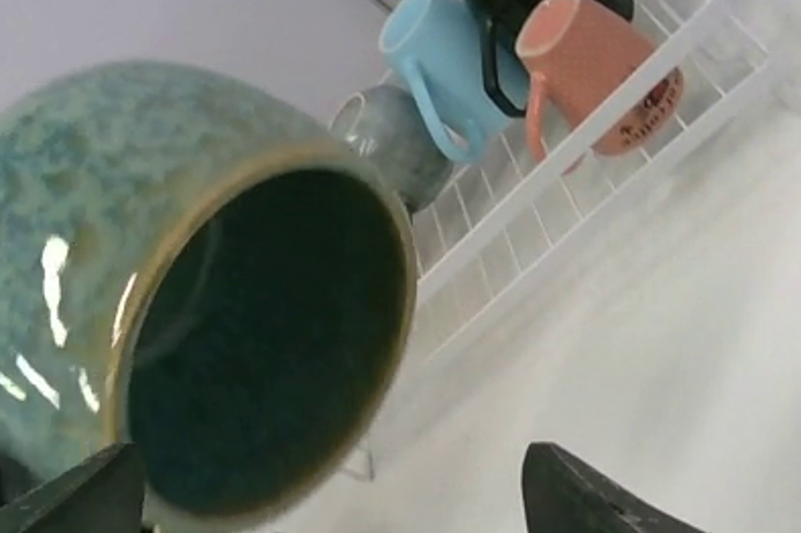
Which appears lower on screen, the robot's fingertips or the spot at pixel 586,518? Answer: The spot at pixel 586,518.
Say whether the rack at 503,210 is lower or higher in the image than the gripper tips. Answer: Higher.
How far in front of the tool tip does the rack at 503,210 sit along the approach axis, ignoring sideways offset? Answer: 11.1 inches.
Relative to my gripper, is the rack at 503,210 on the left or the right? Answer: Right.
